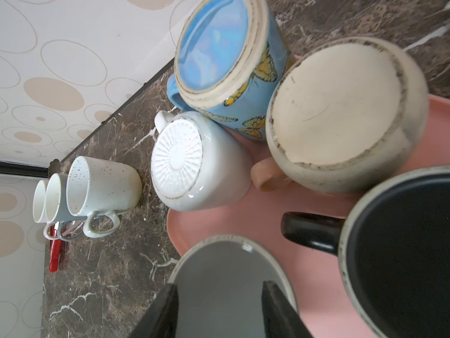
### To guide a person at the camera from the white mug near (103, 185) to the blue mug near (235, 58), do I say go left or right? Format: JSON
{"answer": "right"}

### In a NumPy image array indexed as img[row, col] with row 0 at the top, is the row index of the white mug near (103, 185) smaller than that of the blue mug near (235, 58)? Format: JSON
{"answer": "no"}

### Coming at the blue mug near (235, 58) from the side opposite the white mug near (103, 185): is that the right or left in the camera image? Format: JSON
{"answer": "right"}

